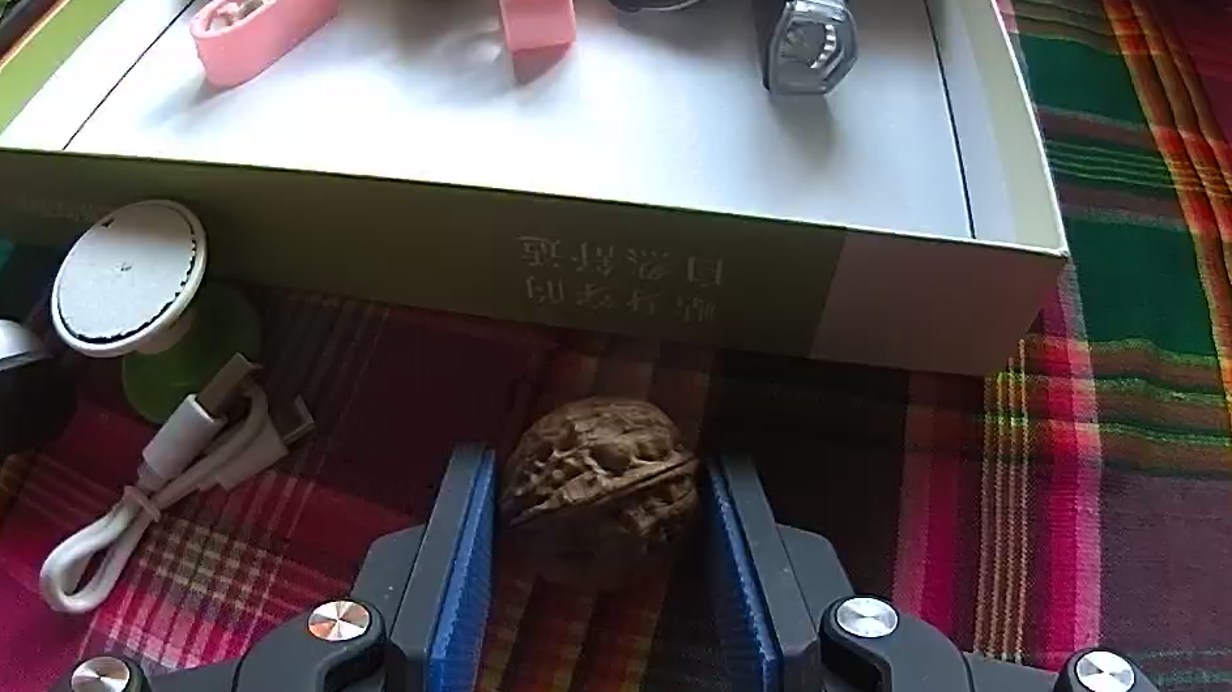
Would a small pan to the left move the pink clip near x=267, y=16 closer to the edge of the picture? No
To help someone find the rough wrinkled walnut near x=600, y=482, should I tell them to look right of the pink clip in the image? Yes
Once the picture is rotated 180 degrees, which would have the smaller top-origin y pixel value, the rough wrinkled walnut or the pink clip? The rough wrinkled walnut
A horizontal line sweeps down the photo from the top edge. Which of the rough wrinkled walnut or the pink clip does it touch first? The pink clip
